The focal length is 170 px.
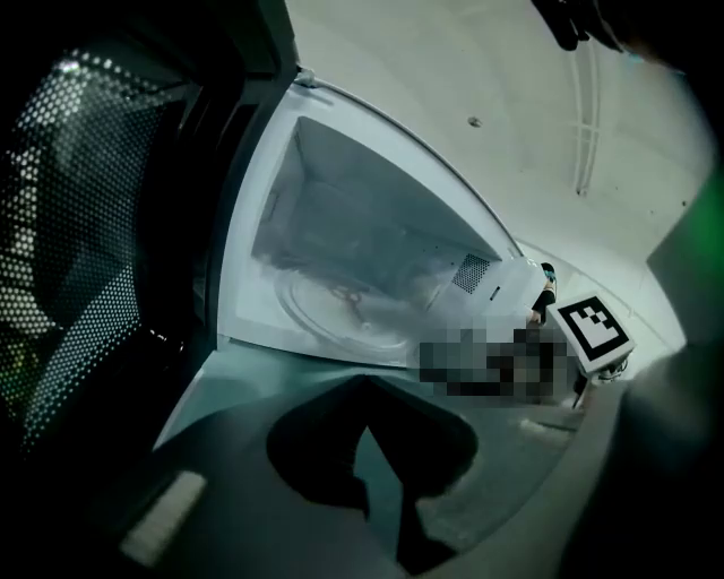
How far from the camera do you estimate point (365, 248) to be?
413mm

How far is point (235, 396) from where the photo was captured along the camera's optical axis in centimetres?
11.9

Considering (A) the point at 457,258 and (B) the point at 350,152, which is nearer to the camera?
(B) the point at 350,152

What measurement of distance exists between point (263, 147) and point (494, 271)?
0.28 metres

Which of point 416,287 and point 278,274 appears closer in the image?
point 278,274

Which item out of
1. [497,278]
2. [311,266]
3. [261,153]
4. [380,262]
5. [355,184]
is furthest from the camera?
[380,262]

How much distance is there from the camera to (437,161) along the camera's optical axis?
11.9 cm

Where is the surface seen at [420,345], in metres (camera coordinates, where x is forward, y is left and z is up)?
(0.255, -0.088, -0.086)

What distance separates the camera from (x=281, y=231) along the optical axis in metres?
0.32

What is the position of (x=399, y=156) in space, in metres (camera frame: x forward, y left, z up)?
(0.113, -0.028, 0.105)

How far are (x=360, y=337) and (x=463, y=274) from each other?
0.19 meters

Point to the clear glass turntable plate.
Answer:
[341,305]

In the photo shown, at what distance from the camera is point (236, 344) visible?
15.4 cm

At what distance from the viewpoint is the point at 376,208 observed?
0.36 meters

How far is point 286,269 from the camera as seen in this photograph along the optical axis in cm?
27.9

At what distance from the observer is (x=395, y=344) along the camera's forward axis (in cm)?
22.0

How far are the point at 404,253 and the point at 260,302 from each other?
0.34 meters

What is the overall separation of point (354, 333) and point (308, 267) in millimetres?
196
